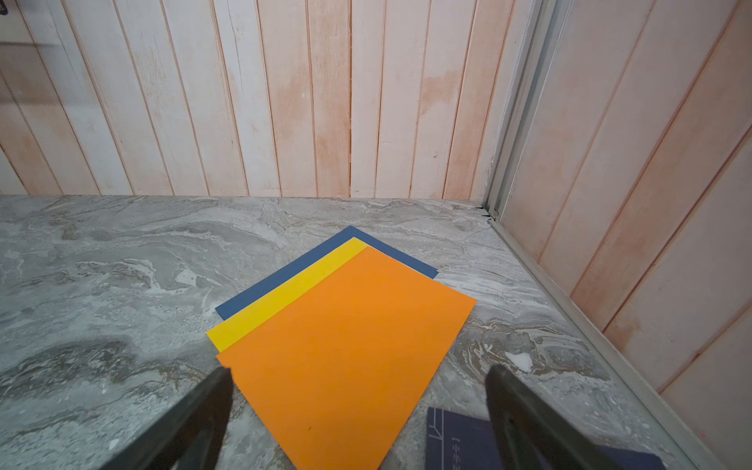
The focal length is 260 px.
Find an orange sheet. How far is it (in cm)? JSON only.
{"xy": [335, 367], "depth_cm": 22.4}
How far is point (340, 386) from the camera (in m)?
0.211
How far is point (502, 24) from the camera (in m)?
0.390
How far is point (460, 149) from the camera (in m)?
0.471
